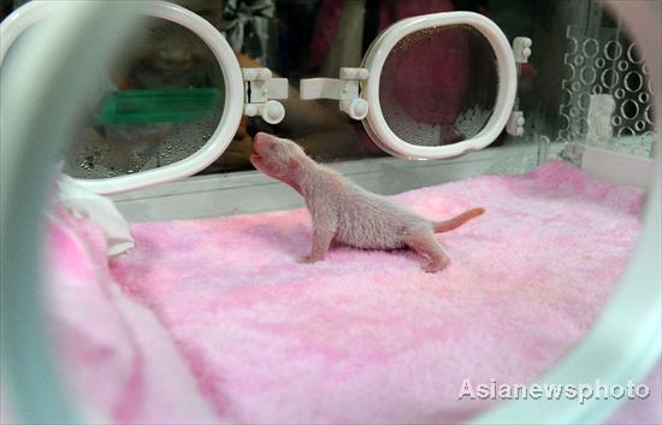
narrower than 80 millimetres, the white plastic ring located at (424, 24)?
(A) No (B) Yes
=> (A)
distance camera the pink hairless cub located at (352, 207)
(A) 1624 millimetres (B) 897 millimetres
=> (B)
